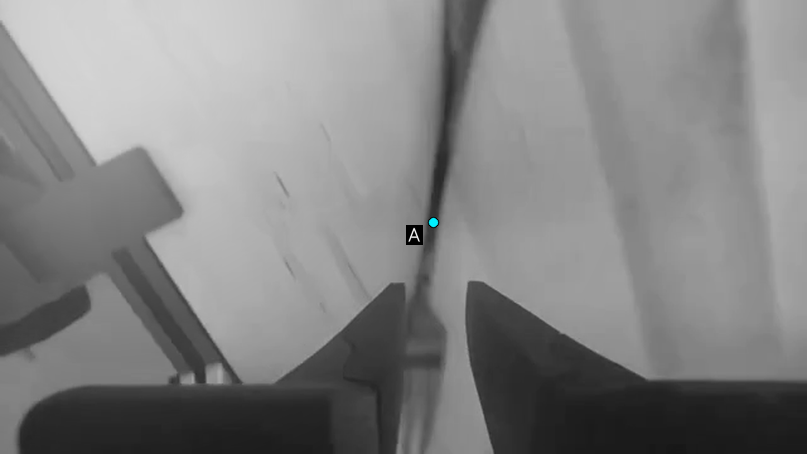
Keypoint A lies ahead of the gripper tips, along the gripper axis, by 30 millimeters.
